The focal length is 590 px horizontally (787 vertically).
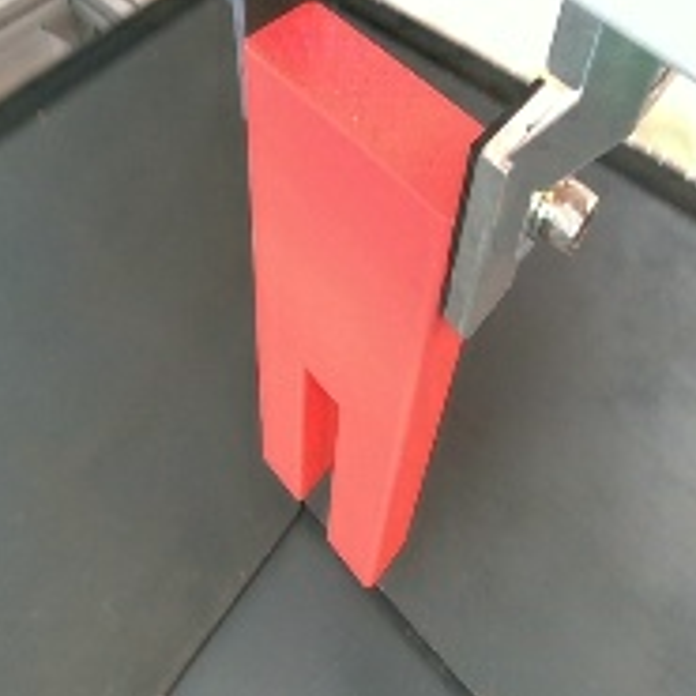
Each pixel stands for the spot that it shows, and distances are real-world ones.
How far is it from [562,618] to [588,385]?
0.272ft

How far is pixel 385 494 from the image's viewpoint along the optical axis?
0.201 metres

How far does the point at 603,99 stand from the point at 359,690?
0.273m

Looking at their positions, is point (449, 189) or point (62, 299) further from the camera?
point (62, 299)

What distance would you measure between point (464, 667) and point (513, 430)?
0.093m

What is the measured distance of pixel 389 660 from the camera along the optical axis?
31.7 cm

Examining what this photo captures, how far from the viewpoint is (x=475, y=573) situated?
11.83 inches

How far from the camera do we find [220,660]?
314 mm

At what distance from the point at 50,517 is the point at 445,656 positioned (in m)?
0.198

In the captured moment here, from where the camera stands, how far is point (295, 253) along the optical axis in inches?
6.80

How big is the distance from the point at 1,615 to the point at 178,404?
0.103m

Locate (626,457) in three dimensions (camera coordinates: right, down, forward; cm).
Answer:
(12.5, 3.7, 27.1)

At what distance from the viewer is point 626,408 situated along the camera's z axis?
271mm

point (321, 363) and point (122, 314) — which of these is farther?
point (122, 314)

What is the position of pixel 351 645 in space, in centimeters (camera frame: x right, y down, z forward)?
(0.2, 11.9, 32.0)

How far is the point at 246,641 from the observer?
0.319m

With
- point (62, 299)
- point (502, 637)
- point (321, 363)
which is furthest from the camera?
point (502, 637)

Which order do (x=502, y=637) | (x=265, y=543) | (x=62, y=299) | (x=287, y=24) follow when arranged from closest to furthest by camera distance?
(x=287, y=24) → (x=62, y=299) → (x=502, y=637) → (x=265, y=543)

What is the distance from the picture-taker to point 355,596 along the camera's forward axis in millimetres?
332

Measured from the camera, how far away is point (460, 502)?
0.304 meters

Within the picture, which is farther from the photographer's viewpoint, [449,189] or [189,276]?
[189,276]

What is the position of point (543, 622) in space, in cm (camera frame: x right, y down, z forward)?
(9.3, 9.7, 28.7)

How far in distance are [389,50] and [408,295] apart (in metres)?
0.207
